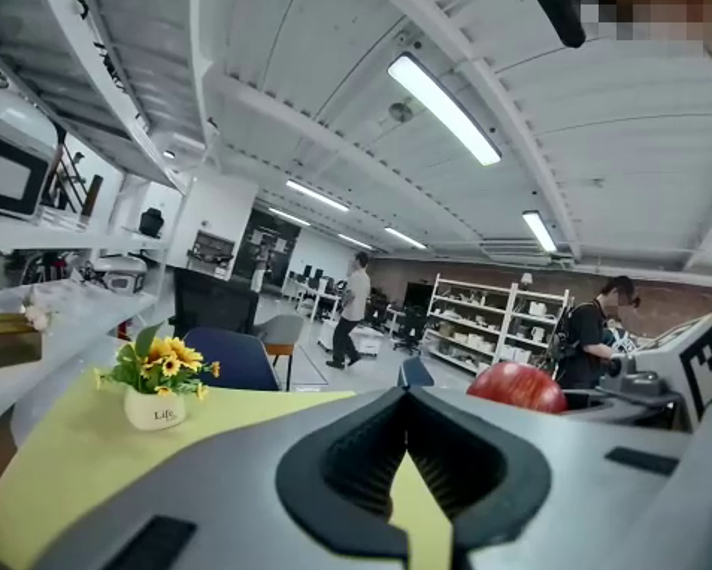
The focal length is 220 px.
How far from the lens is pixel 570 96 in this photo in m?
0.888

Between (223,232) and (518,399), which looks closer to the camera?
(518,399)

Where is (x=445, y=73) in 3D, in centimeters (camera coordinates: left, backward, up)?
(-56.1, -112.5, 148.6)

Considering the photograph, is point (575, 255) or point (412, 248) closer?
point (575, 255)

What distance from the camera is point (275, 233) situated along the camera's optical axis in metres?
5.187

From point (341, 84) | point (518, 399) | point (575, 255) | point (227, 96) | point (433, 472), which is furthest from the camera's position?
point (575, 255)

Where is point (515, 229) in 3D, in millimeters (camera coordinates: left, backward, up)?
(-2848, -3359, 1013)

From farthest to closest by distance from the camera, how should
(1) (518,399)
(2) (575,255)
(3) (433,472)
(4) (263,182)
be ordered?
(4) (263,182), (2) (575,255), (1) (518,399), (3) (433,472)

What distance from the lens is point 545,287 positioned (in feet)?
11.052

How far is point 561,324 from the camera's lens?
1208mm

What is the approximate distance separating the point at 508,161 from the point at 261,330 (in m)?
2.929

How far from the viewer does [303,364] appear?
9.177ft

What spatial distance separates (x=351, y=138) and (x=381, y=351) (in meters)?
3.702

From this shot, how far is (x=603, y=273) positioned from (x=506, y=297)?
1909 mm

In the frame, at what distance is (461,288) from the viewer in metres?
4.633

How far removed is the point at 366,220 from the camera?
5.072m

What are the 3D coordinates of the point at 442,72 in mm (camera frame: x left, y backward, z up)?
(-607, -1266, 1684)

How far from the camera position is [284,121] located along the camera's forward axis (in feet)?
7.727

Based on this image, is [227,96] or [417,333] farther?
[417,333]

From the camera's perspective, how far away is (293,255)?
5.081 meters

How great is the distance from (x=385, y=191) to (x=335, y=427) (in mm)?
4165

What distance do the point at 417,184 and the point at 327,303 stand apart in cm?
331.5

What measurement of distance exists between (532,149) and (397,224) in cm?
353.4
